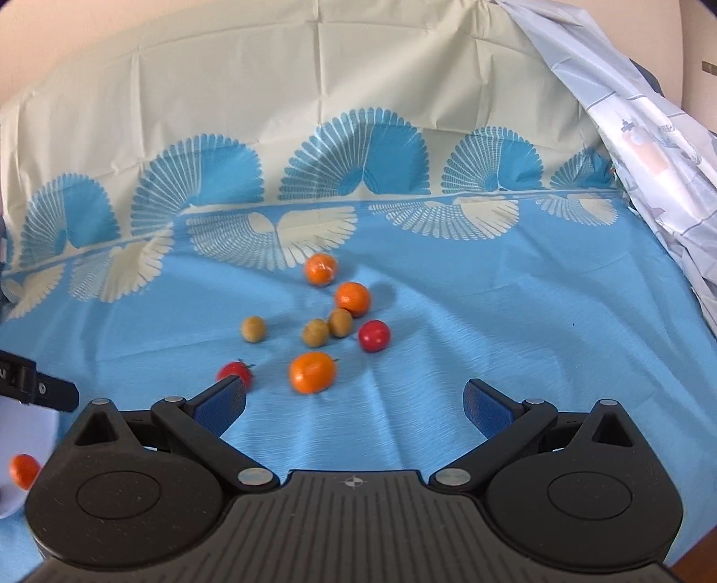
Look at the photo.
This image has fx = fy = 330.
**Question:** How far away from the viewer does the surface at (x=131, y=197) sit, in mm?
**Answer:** 461 millimeters

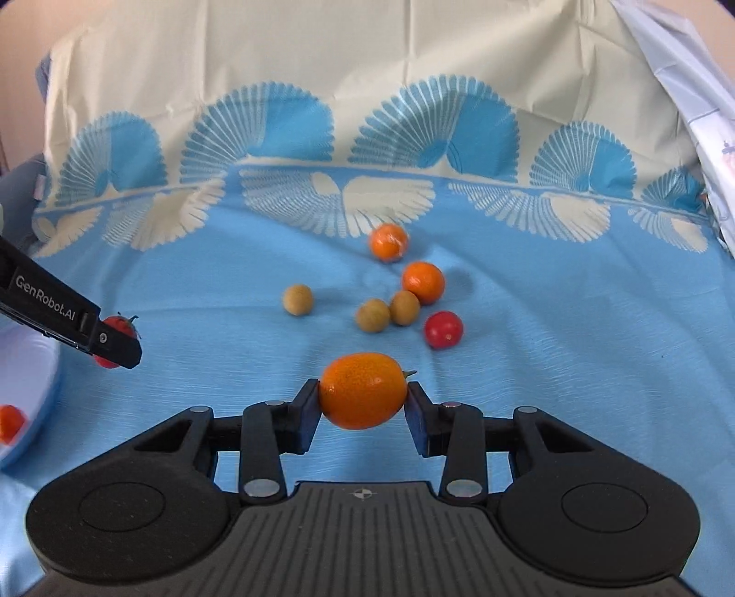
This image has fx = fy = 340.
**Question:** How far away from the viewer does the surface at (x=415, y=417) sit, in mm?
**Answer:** 105 millimeters

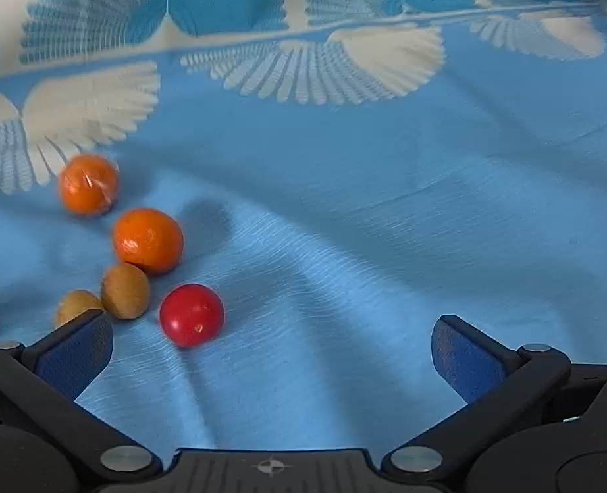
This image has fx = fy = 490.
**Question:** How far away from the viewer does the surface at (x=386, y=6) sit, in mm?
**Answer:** 520 millimeters

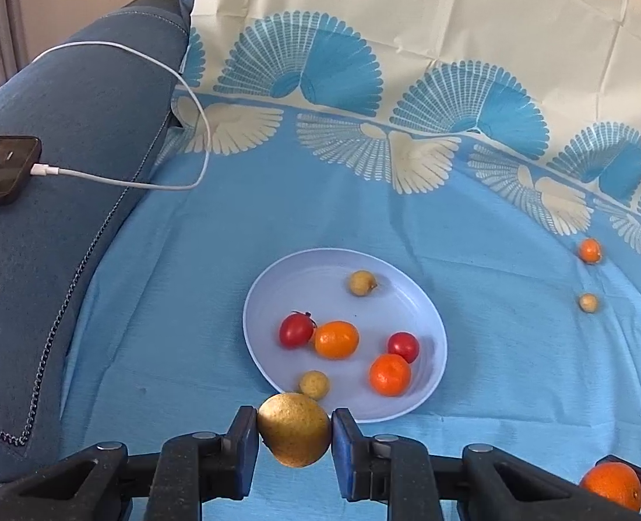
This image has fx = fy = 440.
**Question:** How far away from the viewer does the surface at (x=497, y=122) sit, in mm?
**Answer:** 650 millimeters

